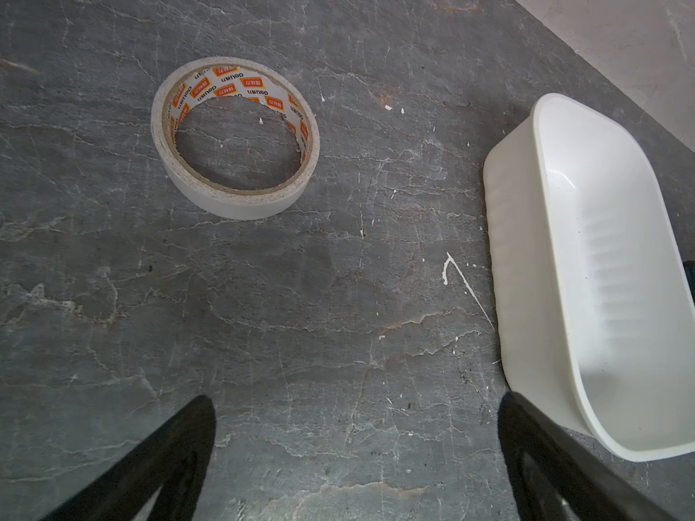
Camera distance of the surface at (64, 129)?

Approximately 16.0 centimetres

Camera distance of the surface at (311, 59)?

Approximately 22.9 centimetres

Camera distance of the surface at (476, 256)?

Approximately 24.3 centimetres

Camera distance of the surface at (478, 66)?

Approximately 30.6 centimetres

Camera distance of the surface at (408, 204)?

Approximately 23.0 centimetres

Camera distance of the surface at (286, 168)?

Approximately 20.0 centimetres

